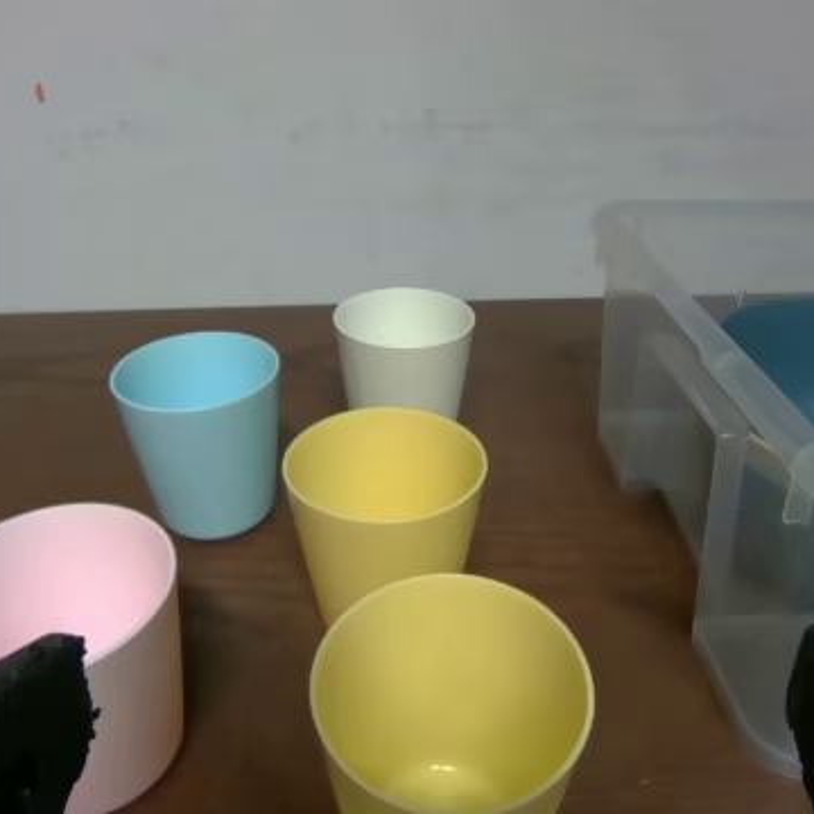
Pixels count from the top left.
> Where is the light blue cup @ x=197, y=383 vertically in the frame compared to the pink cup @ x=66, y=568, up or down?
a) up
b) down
a)
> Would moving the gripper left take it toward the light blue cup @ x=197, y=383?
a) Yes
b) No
a)
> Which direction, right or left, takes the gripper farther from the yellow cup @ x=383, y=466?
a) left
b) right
b)
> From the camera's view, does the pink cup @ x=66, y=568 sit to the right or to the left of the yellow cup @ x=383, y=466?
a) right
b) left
b)
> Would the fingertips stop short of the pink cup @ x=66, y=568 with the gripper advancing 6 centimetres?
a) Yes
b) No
a)
